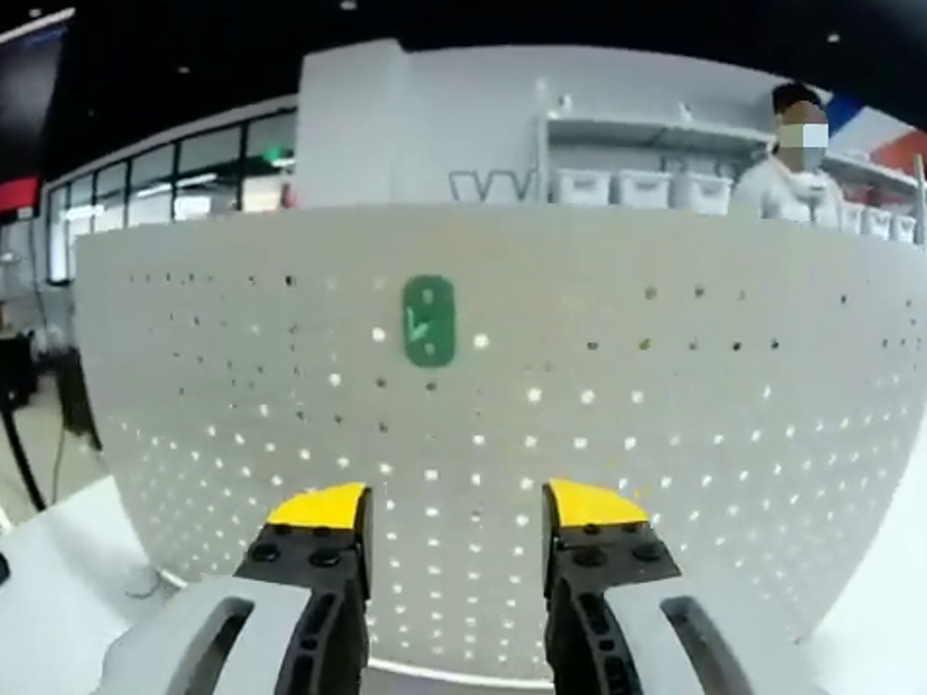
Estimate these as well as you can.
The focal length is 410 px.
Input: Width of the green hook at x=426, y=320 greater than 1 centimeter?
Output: Yes
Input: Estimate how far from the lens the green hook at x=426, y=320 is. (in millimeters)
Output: 195 millimeters or so.
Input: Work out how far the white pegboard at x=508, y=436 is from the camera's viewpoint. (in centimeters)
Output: Close to 19.5 centimeters.
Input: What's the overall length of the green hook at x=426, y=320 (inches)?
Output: I'd guess 1.8 inches.
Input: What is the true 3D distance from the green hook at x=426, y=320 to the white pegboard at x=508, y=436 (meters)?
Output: Close to 0.071 meters.
